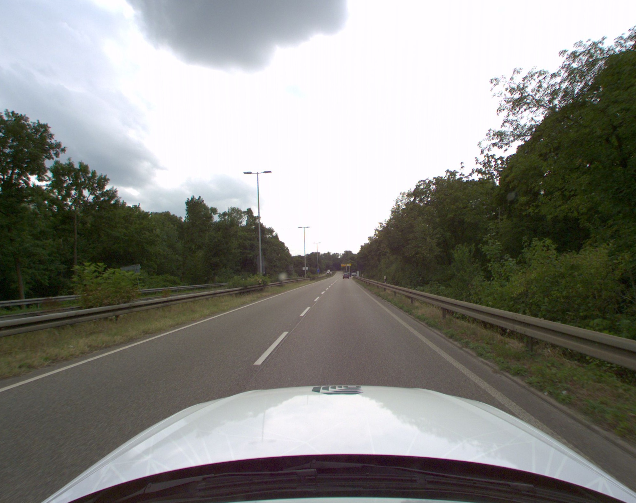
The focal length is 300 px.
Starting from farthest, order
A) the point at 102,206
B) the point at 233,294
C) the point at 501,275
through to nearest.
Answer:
the point at 102,206 > the point at 233,294 > the point at 501,275

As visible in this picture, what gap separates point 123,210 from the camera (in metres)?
47.6

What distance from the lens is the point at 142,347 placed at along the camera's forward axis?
669cm

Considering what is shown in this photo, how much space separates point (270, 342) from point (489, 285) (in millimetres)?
10363

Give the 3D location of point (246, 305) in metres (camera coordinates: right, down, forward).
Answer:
(-3.62, 2.75, 15.55)

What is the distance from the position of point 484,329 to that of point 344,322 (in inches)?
155

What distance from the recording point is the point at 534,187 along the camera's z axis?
7.72 m

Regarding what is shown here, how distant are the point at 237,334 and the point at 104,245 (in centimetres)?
4305

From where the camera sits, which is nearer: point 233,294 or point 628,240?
point 628,240

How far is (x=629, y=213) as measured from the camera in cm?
650

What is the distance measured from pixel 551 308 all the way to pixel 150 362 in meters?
9.81

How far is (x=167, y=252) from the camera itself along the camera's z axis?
213 ft

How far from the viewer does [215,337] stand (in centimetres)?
750

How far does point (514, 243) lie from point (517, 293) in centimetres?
2259

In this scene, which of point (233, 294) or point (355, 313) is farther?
point (233, 294)

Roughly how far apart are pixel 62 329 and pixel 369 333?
7.24 m

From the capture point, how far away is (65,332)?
7.20m

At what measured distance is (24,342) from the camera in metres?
6.12

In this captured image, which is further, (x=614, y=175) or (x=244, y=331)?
(x=244, y=331)

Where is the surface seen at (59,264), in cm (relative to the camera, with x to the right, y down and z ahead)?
(-2758, 144, 3365)

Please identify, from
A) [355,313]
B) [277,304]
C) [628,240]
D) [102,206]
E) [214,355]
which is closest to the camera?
[214,355]

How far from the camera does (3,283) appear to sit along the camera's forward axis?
29.7 metres

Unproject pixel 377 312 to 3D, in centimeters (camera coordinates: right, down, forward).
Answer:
(234, 235, 1143)
